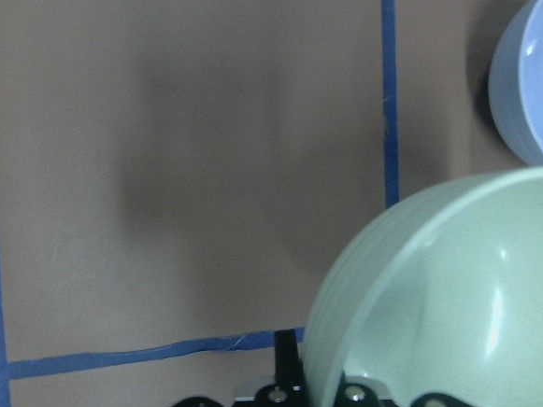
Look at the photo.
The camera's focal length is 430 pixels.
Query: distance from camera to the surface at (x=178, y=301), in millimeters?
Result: 261 mm
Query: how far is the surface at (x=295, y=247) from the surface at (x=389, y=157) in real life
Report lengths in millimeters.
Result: 88 mm
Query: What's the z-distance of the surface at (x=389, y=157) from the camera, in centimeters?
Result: 29.0 cm
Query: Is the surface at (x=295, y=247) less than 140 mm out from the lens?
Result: no
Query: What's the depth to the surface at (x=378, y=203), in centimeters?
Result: 29.0 cm
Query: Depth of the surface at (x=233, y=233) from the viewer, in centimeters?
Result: 26.7 cm
